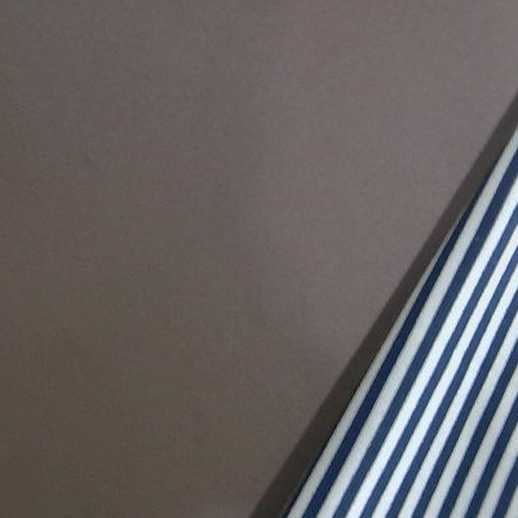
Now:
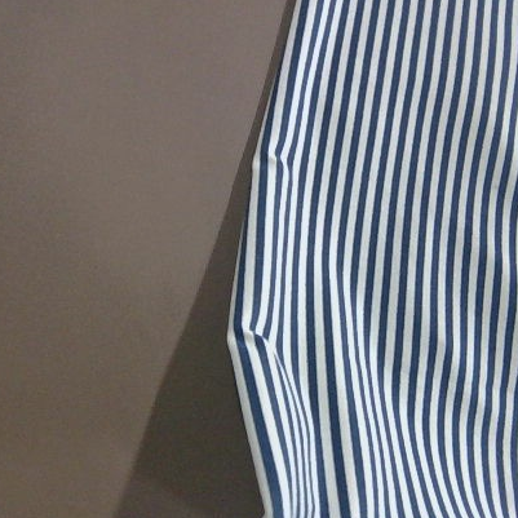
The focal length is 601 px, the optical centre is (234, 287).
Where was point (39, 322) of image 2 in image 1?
[125, 257]
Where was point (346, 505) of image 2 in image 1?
out of view
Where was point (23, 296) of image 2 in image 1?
[116, 217]
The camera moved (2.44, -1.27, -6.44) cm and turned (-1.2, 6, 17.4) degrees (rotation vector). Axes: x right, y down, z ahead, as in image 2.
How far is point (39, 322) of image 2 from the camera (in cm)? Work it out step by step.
Match in image 1: (125, 257)
Lens distortion: small
Without the rotation = (125, 257) rotated by (1.2, -6, -17.4) degrees = (53, 288)
Parallax in y = 288 − 322 = -34 px
Pixels from centre = 288 − 287 = 1 px
Depth = (focal length × move down − pixels from centre × move ahead) ÷ parallax = (601 × (-1.27) − 1 × (-6.44)) ÷ (-34) = (-763.27 − (-6.44)) ÷ (-34) = -756.83 ÷ (-34) = 22.3 cm
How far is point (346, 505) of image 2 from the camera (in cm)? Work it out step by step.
Match in image 1: out of view, so can't triangulate
Depth by eye ≈ 22.4 cm
